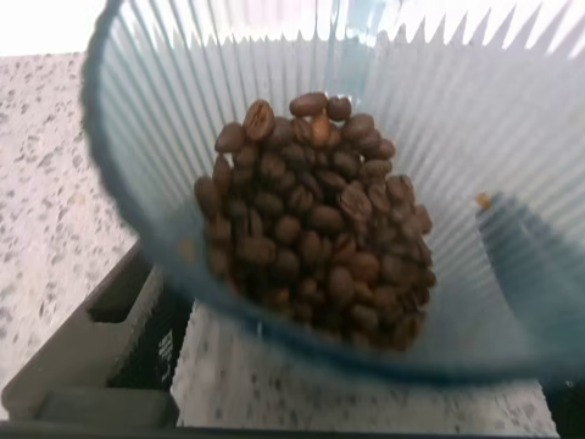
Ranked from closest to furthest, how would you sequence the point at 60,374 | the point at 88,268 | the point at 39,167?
the point at 60,374, the point at 88,268, the point at 39,167

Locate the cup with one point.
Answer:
(563, 183)

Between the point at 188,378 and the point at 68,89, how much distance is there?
0.145 m

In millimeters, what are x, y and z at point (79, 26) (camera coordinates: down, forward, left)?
(-92, 195, 101)

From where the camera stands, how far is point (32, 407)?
0.211 ft

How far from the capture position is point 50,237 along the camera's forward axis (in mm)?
156

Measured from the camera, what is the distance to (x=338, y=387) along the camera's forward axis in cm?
13.3

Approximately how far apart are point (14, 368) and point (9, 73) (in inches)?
5.47

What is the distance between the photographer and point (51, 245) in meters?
0.155

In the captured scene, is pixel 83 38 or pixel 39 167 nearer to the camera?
pixel 39 167

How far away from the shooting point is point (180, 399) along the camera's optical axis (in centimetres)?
13.0

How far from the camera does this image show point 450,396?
13.1cm

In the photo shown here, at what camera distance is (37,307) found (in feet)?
0.471

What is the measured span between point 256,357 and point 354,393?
0.035 meters

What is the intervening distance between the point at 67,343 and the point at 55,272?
0.290ft

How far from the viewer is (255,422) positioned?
5.02 inches

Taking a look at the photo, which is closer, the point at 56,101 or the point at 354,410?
the point at 354,410

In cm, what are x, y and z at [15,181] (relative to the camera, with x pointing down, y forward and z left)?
(-1.6, 16.7, 11.3)
